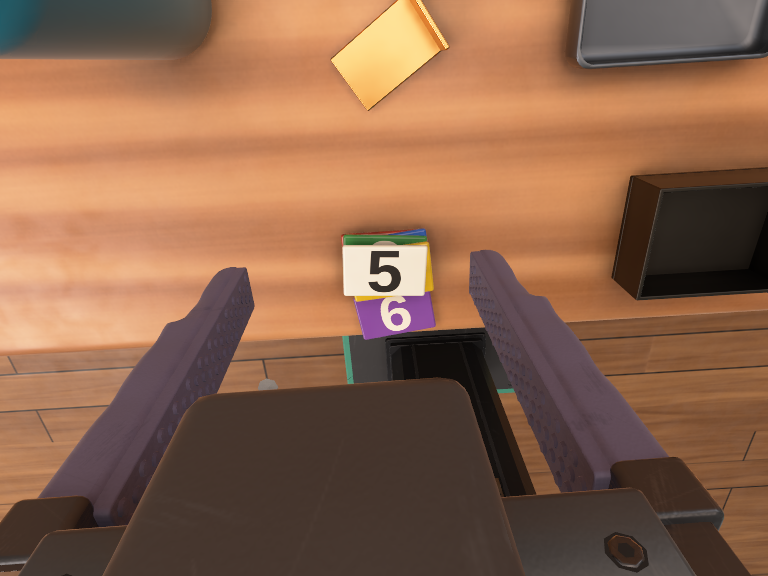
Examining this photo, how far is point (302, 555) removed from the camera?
0.03 m

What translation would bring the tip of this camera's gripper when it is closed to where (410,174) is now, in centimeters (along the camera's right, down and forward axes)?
(2.7, -7.5, 14.5)

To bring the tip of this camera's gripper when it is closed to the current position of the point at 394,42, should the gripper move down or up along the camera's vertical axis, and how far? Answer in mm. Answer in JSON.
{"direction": "up", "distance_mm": 146}

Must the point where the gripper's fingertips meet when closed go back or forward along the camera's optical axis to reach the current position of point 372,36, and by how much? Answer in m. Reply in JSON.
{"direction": "forward", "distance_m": 0.104}

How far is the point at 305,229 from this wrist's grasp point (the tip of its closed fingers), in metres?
0.17

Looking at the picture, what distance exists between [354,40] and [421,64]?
0.141ft

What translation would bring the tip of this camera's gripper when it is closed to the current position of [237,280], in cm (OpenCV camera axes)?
(-4.1, 0.1, -1.5)

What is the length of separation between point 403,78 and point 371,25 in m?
0.04

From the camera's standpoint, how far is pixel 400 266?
32.3cm

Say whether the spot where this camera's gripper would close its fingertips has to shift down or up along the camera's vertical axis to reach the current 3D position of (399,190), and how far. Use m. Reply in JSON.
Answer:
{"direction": "up", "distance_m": 0.065}

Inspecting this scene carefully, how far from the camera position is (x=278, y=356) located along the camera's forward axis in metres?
1.27

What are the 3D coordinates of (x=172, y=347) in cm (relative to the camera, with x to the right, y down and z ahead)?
(-5.5, 1.5, 11.7)

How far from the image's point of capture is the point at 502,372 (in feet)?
3.31

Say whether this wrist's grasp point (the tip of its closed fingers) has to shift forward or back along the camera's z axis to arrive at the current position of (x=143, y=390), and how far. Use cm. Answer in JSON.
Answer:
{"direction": "back", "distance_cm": 6.6}

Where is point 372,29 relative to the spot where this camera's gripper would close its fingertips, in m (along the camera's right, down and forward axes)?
(0.002, -0.152, 0.102)

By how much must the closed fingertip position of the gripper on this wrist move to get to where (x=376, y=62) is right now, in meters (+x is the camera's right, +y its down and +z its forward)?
(0.004, -0.136, 0.110)

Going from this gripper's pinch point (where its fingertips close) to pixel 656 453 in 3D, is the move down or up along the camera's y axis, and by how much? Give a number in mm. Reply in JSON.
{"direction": "down", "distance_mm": 32}

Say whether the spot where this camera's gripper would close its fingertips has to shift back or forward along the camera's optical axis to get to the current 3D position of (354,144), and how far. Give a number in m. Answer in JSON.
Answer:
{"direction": "forward", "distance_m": 0.135}

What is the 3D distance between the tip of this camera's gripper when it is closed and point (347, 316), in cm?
19.7

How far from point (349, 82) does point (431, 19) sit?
6.2cm
